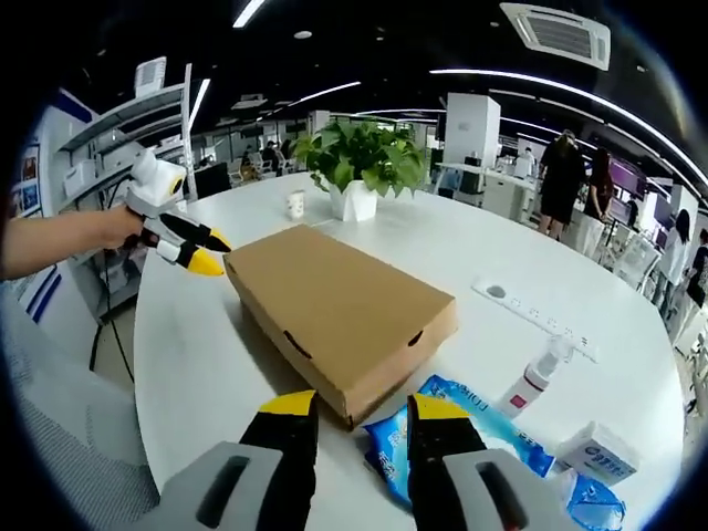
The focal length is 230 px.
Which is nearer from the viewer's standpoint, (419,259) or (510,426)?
(510,426)

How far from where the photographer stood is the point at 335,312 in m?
0.21

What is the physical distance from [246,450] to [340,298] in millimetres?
183

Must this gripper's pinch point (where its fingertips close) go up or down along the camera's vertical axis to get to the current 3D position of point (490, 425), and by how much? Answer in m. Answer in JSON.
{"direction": "down", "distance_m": 0.077}

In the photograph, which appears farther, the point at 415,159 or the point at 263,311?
the point at 415,159

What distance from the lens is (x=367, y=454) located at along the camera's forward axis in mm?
174

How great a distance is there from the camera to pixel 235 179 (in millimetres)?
4248

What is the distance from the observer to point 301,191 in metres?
0.69

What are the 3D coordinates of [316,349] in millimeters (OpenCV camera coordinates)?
(-36, 51, 179)

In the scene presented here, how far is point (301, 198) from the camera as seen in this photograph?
68.8cm

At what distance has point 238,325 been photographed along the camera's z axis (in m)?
0.32

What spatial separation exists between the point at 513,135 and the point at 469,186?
9.566 feet

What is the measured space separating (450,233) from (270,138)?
663.6cm

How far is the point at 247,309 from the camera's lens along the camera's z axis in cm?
35.2

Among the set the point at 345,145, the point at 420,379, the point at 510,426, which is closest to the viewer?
the point at 510,426

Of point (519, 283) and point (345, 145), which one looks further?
point (345, 145)

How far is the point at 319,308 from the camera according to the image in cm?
22.0

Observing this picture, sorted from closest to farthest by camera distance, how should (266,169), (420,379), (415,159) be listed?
(420,379), (415,159), (266,169)

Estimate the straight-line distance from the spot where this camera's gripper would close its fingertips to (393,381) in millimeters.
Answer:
69

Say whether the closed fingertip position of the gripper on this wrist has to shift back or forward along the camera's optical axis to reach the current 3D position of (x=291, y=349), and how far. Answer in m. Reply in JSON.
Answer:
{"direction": "forward", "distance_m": 0.064}

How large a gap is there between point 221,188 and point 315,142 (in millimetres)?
2228

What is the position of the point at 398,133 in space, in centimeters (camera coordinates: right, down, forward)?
(9.8, -41.2, 53.3)

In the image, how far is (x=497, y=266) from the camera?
48.2cm

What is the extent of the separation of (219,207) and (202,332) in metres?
0.89

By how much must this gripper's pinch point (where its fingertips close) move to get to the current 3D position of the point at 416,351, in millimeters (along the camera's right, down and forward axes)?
(37, 4, 73)

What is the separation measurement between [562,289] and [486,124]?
5297mm

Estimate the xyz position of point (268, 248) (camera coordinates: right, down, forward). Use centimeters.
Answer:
(-14.0, -5.4, 32.5)
